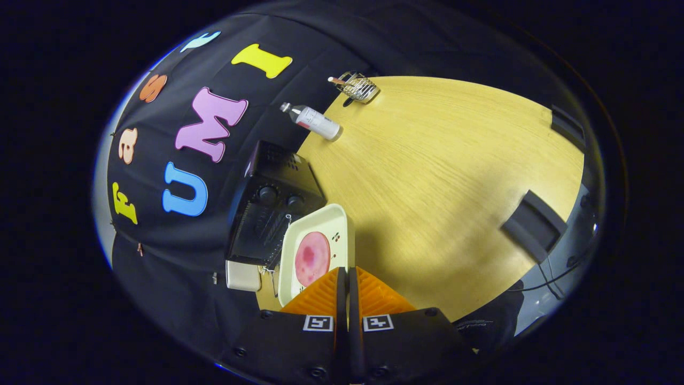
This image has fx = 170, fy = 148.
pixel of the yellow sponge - Yellow sponge not visible.
toaster oven position in the image - (272, 206)
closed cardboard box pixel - Not found.
